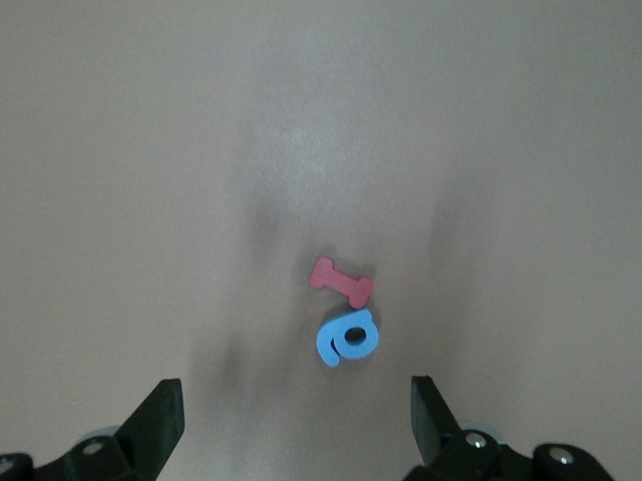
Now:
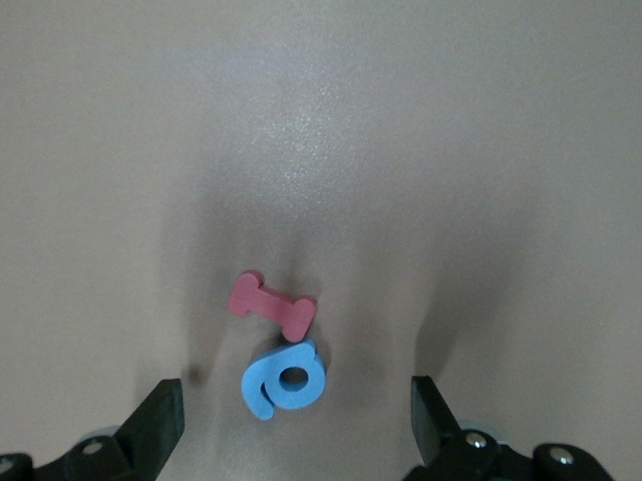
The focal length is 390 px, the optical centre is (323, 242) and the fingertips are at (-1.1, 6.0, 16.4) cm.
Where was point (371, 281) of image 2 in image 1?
[413, 266]
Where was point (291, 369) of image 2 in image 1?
[354, 329]
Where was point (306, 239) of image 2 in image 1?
[364, 233]
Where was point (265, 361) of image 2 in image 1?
[334, 322]
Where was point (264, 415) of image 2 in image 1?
[332, 363]
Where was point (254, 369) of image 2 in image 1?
[326, 328]
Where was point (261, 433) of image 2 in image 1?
[327, 378]
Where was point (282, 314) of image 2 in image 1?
[348, 288]
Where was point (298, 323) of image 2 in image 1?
[360, 294]
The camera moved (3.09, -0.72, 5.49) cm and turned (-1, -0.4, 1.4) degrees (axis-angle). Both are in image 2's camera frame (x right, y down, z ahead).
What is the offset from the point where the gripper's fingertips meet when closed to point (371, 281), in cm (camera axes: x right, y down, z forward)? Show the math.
Match in image 1: (413, 266)
Lens distortion: small
Corrected for the turn = (413, 266) rotated by (1, 0.4, -1.4) degrees = (416, 257)
Shift in x = 416 - 371 = 45 px
Pixels from centre = 416 - 323 = 93 px
Depth = (focal length * move right - pixels from centre * move ahead) / shift = (390 * 3.09 - 93 * 5.49) / 45 = (1205.1 - 510.57) / 45 = 694.53 / 45 = 15.4 cm
Right of the camera = (x - centre x) * depth / focal length = (371 - 323) * 15.4 / 390 = 1.9 cm
Down from the camera = (y - centre y) * depth / focal length = (281 - 242) * 15.4 / 390 = 1.5 cm
From the fingertips = (right, down, depth) - fingertips = (1.9, 1.5, 15.4) - (-1.1, 6.0, 16.4) = (3.0, -4.5, -1.0) cm
Would the fingertips close on that exact spot? no
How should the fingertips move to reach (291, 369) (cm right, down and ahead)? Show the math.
Match in image 1: (354, 329)
Lens distortion: small
Corrected for the turn = (354, 329) rotated by (1, 0.4, -1.4) degrees = (359, 321)
Shift in x = 359 - 291 = 68 px
Pixels from centre = 359 - 323 = 36 px
Depth = (focal length * move right - pixels from centre * move ahead) / shift = (390 * 3.09 - 36 * 5.49) / 68 = (1205.1 - 197.64) / 68 = 1007.46 / 68 = 14.8 cm
Right of the camera = (x - centre x) * depth / focal length = (291 - 323) * 14.8 / 390 = -1.2 cm
Down from the camera = (y - centre y) * depth / focal length = (369 - 242) * 14.8 / 390 = 4.8 cm
From the fingertips = (right, down, depth) - fingertips = (-1.2, 4.8, 14.8) - (-1.1, 6.0, 16.4) = (-0.1, -1.2, -1.6) cm
Would the fingertips close on that exact spot? maybe
